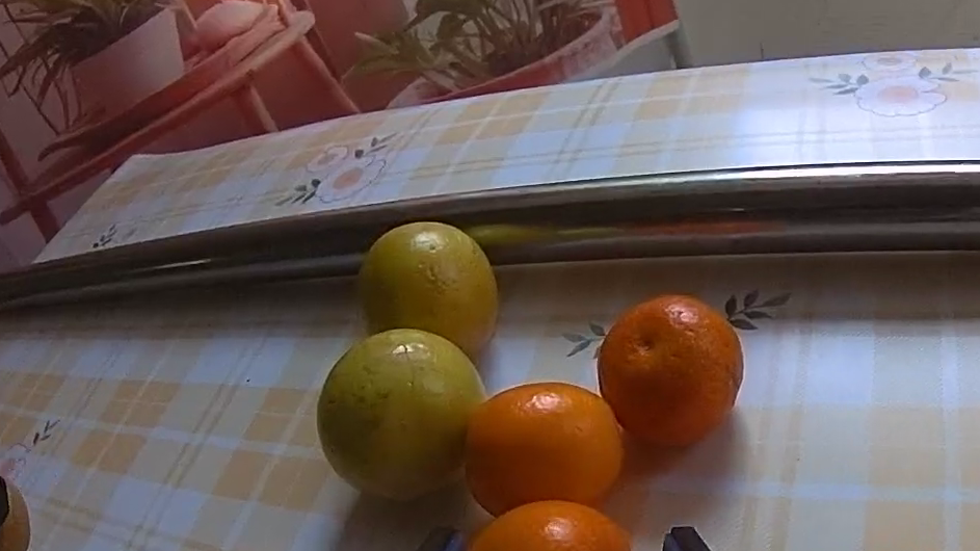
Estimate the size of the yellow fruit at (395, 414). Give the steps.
True size ≈ 4.6 cm
Edge pixels: (370, 493), (423, 331)
Size in pixels = √((423 − 370)² + (493 − 331)²) = 170 px
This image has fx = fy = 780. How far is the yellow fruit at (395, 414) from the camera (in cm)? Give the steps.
Distance from the camera = focal length × true size / size in pixels = 780 × 4.6 / 170 = 21.1 cm
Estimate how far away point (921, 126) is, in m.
0.275
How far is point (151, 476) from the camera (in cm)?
27.2
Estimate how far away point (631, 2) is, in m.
1.035
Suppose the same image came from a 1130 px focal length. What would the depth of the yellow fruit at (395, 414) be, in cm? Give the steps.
Distance from the camera = focal length × true size / size in pixels = 1130 × 4.6 / 170 = 30.6 cm
